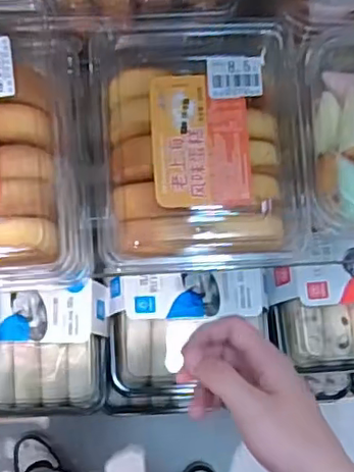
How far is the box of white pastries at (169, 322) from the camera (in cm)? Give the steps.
Endpoints: (109, 326), (266, 326)
Real span ≈ 15.2 cm
Apparent span = 266 − 109 = 157 px
Focal length ≈ 620 px
Depth = focal length × real span / apparent span = 620 × 15.2 / 157 = 60.0 cm
